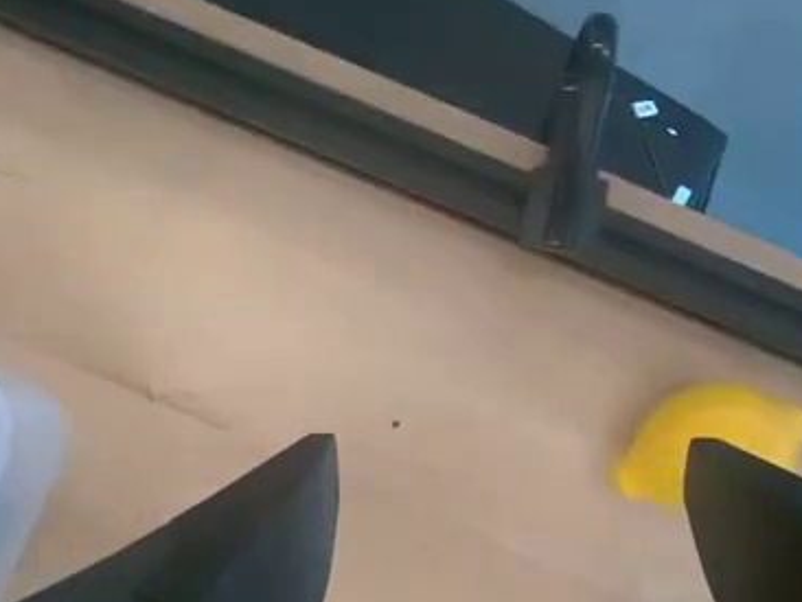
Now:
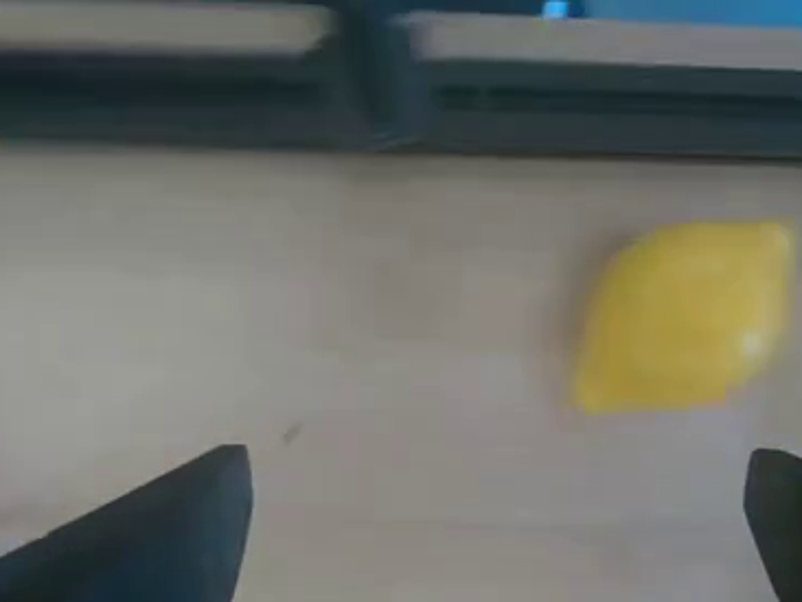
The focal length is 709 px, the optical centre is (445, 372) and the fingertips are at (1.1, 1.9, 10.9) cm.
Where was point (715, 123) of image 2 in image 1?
[782, 326]
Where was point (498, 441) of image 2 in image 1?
[543, 494]
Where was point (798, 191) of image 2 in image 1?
out of view
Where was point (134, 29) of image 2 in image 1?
[413, 109]
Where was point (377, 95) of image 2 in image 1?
[560, 215]
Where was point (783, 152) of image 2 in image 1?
out of view
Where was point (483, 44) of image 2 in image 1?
[638, 208]
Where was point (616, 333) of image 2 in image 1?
[661, 445]
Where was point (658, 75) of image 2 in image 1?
[749, 275]
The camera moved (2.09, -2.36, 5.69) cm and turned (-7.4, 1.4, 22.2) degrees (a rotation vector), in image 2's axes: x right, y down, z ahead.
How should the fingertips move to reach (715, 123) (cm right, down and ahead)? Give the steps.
In image 1: (782, 326)
Lens distortion: small, but the parallax is too slight for a reliable depth
Estimated depth ≈ 18.7 cm
Right of the camera = (x − centre x) × depth ÷ focal length = (715 − 445) × 18.7 ÷ 709 = 7.1 cm
Down from the camera = (y − centre y) × depth ÷ focal length = (123 − 372) × 18.7 ÷ 709 = -6.6 cm
Offset = (right, down, depth) − fingertips = (7.1, -6.6, 18.7) − (1.1, 1.9, 10.9) = (6.0, -8.5, 7.8) cm
Would the fingertips close on that exact spot? no
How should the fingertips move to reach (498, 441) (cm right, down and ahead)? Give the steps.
In image 1: (543, 494)
Lens distortion: small
Without the rotation = (543, 494) rotated by (7.4, -1.4, -22.2) degrees = (546, 361)
Disparity in y = 361 − 441 = -80 px
Pixels from centre = 361 − 372 = -11 px
Depth = (focal length × move down − pixels from centre × move ahead) ÷ disparity = (709 × (-2.36) − (-11) × 5.69) ÷ (-80) = (-1673.24 − (-62.59)) ÷ (-80) = -1610.65 ÷ (-80) = 20.1 cm
Right of the camera = (x − centre x) × depth ÷ focal length = (498 − 445) × 20.1 ÷ 709 = 1.5 cm
Down from the camera = (y − centre y) × depth ÷ focal length = (441 − 372) × 20.1 ÷ 709 = 2.0 cm
Offset = (right, down, depth) − fingertips = (1.5, 2.0, 20.1) − (1.1, 1.9, 10.9) = (0.4, 0.1, 9.2) cm
Would the fingertips close on that exact spot? no
